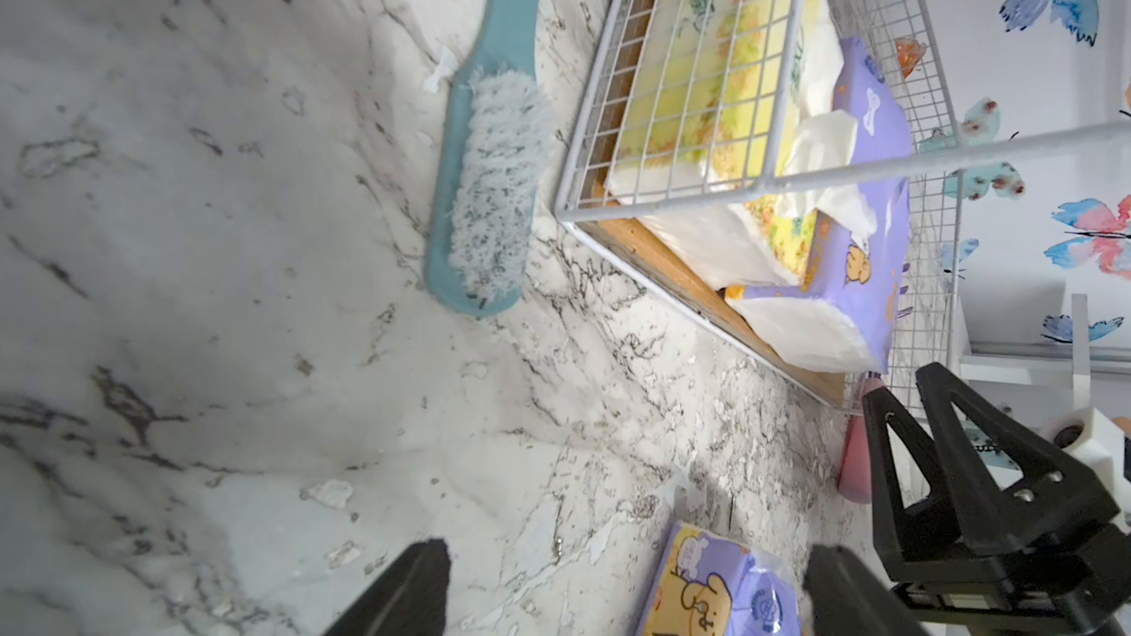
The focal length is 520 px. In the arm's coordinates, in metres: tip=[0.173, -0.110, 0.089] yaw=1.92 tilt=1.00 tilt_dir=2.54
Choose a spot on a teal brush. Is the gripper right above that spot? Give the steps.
Teal brush: at (498, 121)
Spot straight below the gripper: (399, 476)
Error right in the image ≈ 0.020 m
Error up in the image ≈ 0.095 m
Image right, in the arm's axes = (cos(yaw), sin(yaw)) = (cos(1.92), sin(1.92)) = (-0.342, 0.940)
Image up, in the arm's axes = (-sin(yaw), cos(yaw)) = (-0.940, -0.342)
Move = error right · image right + error up · image up = 0.020 · (-0.342, 0.940) + 0.095 · (-0.940, -0.342) = (-0.096, -0.014) m
Goal = tip + move = (0.173, -0.110) + (-0.096, -0.014) = (0.077, -0.124) m
Distance to move = √((-0.096)² + (-0.014)²) = 0.097 m
Lined up (within 0.02 m)? 0.097 ≥ 0.02, so no
